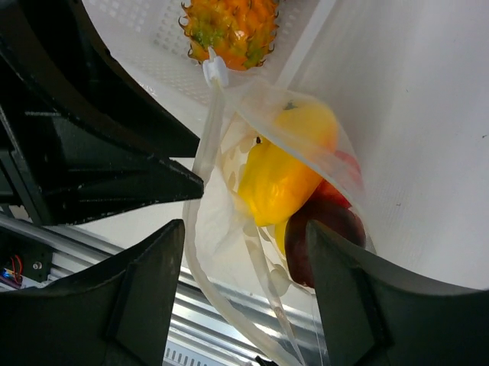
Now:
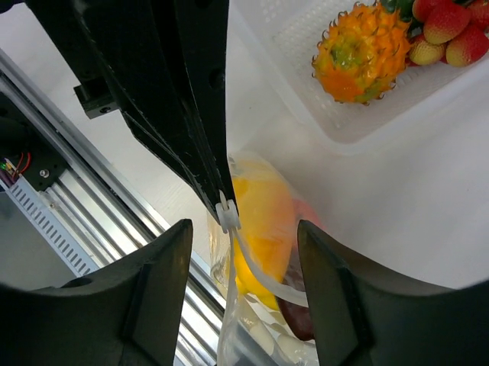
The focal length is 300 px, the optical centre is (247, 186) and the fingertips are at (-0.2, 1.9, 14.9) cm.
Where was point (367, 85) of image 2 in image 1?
[244, 49]
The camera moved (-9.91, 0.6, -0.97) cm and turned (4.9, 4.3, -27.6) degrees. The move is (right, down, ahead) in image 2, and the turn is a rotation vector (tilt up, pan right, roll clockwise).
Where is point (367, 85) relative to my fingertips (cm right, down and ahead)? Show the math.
Match in image 1: (244, 49)
Lens distortion: small
Corrected for the turn = (244, 49) rotated by (-4.9, -4.3, 27.6) degrees = (278, 87)
Parallax in x = 278 - 367 = -89 px
Pixels from centre = 278 - 247 = 31 px
Depth = (focal length · move right - pixels from centre · move ahead) / parallax = (300 · (-9.91) - 31 · (-0.97)) / (-89) = (-2973 - (-30.07)) / (-89) = -2942.93 / (-89) = 33.1 cm
Right of the camera ≈ 13.3 cm
Down from the camera ≈ -11.3 cm
Offset = (right, down, depth) - fingertips = (13.3, -11.3, 33.1) - (-0.2, 1.9, 14.9) = (13.5, -13.2, 18.2) cm
Would closing now pinch that exact spot? no
